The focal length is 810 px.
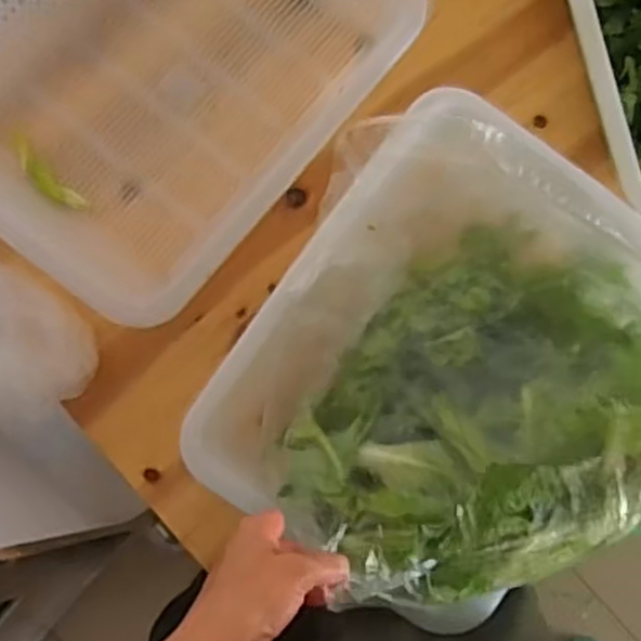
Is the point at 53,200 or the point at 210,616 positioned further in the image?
the point at 53,200

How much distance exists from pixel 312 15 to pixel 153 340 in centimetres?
28.9

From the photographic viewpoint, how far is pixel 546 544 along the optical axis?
0.492 metres

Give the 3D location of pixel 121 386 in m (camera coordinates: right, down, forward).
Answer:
(-0.149, 0.050, 0.659)

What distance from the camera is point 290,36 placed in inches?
25.85

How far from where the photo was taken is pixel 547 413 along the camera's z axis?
1.637ft

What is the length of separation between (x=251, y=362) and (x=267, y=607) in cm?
17.1

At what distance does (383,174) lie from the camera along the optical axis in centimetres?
55.3

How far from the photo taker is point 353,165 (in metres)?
0.557

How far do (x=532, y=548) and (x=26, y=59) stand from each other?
1.646ft

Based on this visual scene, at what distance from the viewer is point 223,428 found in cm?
55.6

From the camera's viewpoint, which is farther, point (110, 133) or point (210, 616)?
point (110, 133)

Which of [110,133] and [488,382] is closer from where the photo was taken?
[488,382]

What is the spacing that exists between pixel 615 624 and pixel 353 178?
947mm

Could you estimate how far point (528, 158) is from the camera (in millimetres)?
528

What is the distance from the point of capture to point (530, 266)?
0.613 m

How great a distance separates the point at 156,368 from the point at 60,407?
74 millimetres

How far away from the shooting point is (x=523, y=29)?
2.182 feet

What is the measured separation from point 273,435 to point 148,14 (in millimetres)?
343

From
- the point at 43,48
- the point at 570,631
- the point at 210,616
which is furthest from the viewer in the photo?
the point at 570,631

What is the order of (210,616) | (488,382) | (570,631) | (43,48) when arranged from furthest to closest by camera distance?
(570,631) → (43,48) → (488,382) → (210,616)

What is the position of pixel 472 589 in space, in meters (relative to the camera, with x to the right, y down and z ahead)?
(0.098, 0.171, 0.513)

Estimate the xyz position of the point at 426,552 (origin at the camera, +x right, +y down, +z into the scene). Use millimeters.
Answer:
(67, 144, 504)
